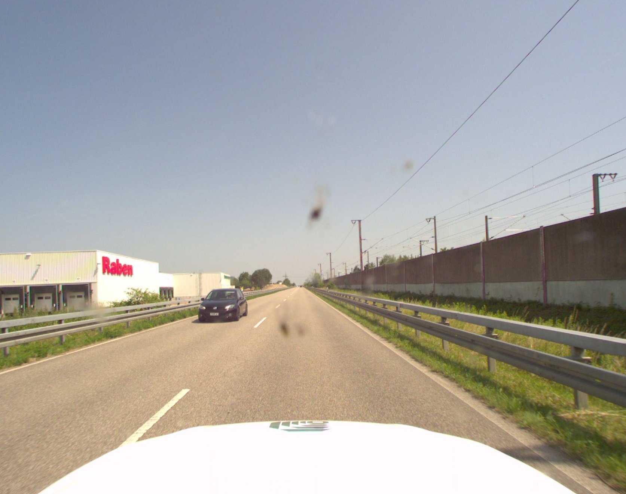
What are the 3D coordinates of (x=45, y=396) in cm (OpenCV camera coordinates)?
(-385, 211, 483)

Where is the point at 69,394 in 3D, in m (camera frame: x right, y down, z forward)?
(-3.55, 2.11, 4.92)

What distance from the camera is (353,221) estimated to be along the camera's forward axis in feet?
200

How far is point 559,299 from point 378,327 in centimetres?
809

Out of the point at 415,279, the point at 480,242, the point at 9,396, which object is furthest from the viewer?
the point at 415,279

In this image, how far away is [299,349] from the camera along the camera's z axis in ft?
27.9

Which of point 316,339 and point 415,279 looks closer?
point 316,339

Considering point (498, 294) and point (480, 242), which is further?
point (480, 242)

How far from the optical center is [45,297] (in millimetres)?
44259

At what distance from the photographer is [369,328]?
12.2m

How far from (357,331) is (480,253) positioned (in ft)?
40.4

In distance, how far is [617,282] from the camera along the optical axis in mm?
12031

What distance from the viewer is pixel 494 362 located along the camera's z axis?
6323 millimetres

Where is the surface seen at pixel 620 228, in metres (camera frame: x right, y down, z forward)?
(9.60, -0.53, 12.00)

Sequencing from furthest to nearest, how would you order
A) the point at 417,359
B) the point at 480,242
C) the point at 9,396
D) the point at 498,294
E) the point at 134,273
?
the point at 134,273 > the point at 480,242 > the point at 498,294 > the point at 417,359 > the point at 9,396

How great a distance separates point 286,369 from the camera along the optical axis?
6.39 m

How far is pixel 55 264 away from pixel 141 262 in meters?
16.4

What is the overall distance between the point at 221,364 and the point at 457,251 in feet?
66.7

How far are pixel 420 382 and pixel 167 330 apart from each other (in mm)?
9938

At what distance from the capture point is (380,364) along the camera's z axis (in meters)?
6.80

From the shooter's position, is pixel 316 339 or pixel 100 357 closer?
pixel 100 357

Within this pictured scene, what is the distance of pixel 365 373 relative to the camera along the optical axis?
617cm

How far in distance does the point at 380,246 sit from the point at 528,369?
56.5 m
